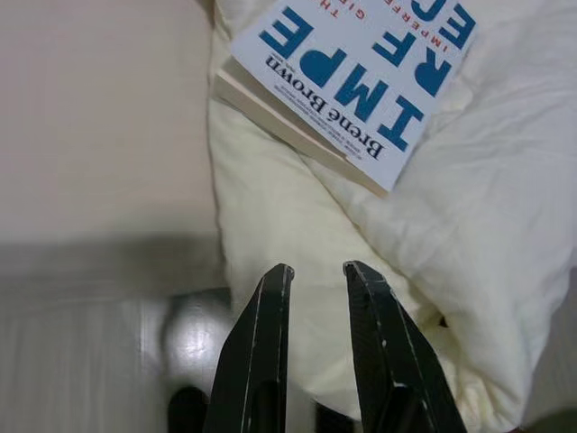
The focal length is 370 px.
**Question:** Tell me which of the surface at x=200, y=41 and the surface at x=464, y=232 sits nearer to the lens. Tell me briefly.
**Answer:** The surface at x=464, y=232, by the look of it.

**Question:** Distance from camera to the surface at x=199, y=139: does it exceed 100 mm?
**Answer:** Yes.

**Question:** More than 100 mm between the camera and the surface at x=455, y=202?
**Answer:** Yes.

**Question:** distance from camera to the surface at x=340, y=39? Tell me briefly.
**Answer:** Somewhere near 235 mm.

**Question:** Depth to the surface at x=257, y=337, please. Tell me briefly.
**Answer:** Roughly 76 mm from the viewpoint.

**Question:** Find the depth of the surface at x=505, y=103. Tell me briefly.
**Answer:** 250 mm, roughly.

